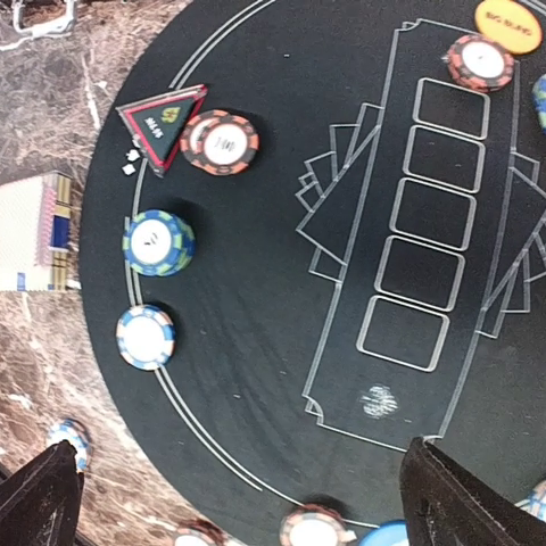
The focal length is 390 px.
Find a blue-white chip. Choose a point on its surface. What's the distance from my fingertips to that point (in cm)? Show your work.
Where the fingertips would meet: at (241, 471), depth ≈ 9.4 cm
Blue-white chip: at (145, 329), depth ≈ 24.0 cm
Forward = object depth - fingertip depth = 24.0 - 9.4 = 14.6 cm
Right of the fingertips ≈ -6.0 cm
Down from the fingertips ≈ -1.7 cm
Straight-line distance = √(forward² + right² + down²) = √(14.6² + (-6.0)² + (-1.7)²) = 15.9 cm
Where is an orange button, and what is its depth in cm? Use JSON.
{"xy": [506, 23], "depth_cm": 18.6}
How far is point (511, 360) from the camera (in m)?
0.184
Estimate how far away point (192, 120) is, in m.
0.241
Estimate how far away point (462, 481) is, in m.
0.067
